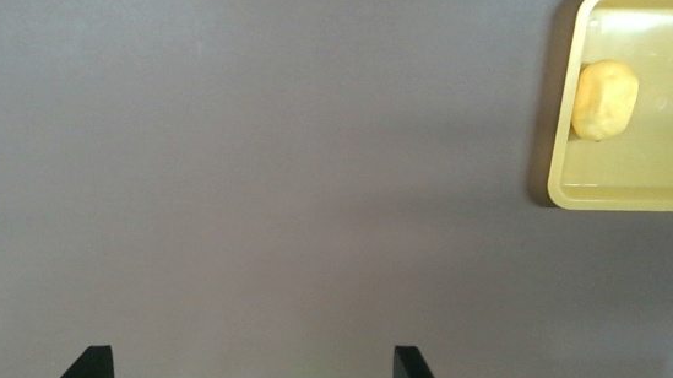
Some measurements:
<question>Before I go further, how long is the potato near column 606, row 95? Roughly is fine. Tell me briefly.</question>
<answer>About 0.09 m, I think.</answer>
